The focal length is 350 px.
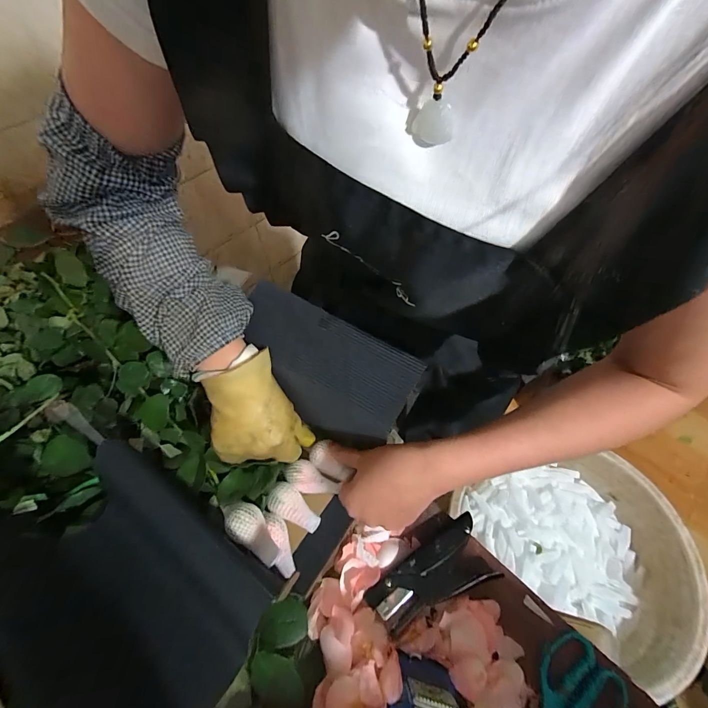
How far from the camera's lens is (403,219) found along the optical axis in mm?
201

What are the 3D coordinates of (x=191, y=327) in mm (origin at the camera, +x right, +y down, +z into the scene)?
(-155, -25, 334)

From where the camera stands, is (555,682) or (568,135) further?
(555,682)

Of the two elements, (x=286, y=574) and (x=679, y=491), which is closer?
(x=286, y=574)

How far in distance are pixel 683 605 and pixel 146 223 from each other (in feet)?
4.003

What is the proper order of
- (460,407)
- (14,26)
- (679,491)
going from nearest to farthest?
(460,407) < (14,26) < (679,491)

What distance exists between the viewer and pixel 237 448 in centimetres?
34.9

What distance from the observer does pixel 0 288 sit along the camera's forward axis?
2.182 feet

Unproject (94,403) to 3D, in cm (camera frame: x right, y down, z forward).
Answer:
(-33.5, 6.4, 45.2)

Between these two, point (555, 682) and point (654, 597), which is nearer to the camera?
point (555, 682)

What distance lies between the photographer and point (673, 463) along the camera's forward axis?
1.241 m

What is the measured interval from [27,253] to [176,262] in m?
0.672

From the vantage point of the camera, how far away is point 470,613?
0.377 m

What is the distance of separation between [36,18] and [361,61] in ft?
3.273

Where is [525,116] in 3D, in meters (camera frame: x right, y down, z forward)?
(0.078, -0.108, 0.159)

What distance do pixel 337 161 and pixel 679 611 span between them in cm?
114.2

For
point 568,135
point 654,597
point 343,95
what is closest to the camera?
point 568,135

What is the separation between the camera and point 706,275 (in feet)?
0.450

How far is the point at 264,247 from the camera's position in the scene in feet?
4.709

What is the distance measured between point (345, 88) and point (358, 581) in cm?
44.2

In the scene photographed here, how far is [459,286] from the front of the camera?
22.2 centimetres

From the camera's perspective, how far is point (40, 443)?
413 millimetres

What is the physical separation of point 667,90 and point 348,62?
13.5 cm
